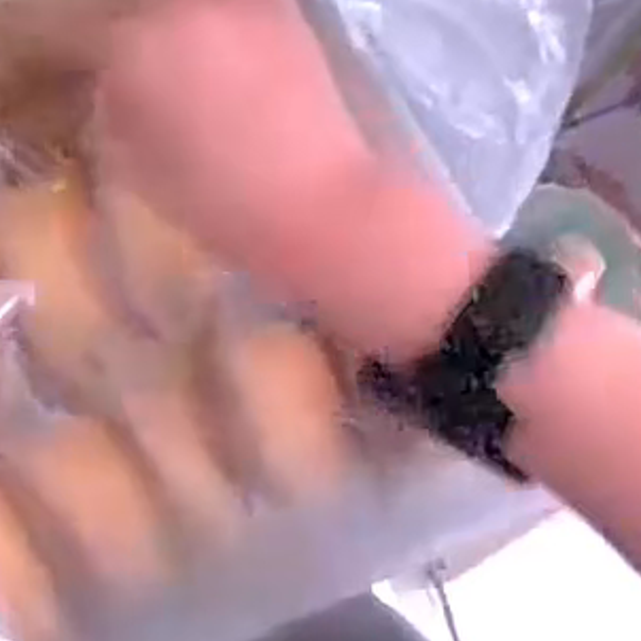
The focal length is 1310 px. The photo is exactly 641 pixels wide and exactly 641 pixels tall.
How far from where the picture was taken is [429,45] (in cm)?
51.5

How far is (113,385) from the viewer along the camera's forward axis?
21.75 inches

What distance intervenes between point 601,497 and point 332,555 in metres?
0.21

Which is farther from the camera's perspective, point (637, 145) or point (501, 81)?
point (637, 145)

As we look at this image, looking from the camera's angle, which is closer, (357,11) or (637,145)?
(357,11)

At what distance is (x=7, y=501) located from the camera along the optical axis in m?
0.55

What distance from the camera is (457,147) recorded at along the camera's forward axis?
0.52m

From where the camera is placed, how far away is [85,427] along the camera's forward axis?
55.3cm

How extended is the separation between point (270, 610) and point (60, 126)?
0.23 metres

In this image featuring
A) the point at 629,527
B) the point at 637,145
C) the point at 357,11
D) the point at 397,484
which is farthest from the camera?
the point at 637,145

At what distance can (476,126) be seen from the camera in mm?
522

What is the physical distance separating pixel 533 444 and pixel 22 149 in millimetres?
278

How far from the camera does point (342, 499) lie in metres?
0.57

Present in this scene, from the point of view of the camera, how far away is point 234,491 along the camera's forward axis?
1.856 feet

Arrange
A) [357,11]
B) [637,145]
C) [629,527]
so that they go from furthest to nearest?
[637,145] → [357,11] → [629,527]

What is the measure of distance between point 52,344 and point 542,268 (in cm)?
24.8

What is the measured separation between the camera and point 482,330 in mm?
385

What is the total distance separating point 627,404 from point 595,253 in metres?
0.84

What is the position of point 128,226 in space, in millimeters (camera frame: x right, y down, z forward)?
(-83, -41, 558)

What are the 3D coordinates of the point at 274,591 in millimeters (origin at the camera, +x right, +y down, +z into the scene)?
(-20, 117, 571)

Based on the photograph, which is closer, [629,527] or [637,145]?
[629,527]

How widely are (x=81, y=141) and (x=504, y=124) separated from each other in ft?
0.58

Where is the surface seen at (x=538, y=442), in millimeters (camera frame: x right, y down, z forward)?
(61, 35, 382)
